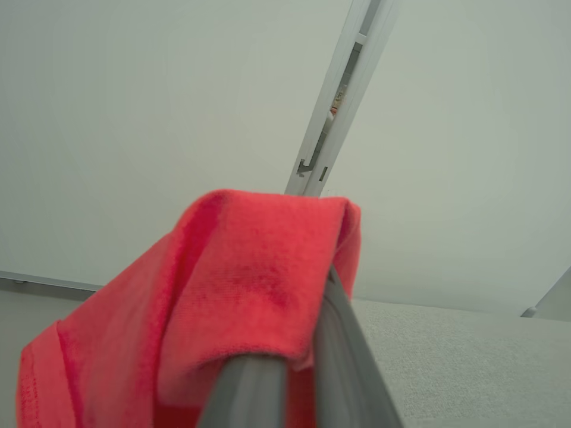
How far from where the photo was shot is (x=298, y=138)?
599mm

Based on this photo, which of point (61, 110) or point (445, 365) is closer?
point (445, 365)

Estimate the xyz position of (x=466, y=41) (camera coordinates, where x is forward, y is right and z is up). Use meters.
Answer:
(0.536, 0.344, 0.329)

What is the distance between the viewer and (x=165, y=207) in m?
0.624

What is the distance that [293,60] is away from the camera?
524 millimetres

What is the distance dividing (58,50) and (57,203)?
11.38 inches

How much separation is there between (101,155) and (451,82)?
0.701 m

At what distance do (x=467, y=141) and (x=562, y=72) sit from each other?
0.770 ft

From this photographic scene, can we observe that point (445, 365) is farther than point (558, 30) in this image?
No

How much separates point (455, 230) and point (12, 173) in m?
1.010

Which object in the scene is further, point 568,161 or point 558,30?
point 568,161

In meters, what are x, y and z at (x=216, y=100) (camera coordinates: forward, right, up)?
(0.539, -0.127, 0.209)

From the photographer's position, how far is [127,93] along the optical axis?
51.0 cm

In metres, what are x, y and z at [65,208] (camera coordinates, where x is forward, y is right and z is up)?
(0.591, -0.451, 0.011)

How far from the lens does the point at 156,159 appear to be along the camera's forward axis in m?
0.573

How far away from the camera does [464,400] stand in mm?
353

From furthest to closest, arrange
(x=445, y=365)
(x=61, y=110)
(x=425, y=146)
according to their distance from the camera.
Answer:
(x=425, y=146)
(x=61, y=110)
(x=445, y=365)

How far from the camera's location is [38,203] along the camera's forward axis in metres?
0.578

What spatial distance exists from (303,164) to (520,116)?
0.501m

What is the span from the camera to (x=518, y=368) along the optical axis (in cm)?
44.8

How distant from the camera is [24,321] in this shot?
0.614 metres

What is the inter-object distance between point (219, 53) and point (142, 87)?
147mm

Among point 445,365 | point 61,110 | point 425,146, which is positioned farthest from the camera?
point 425,146
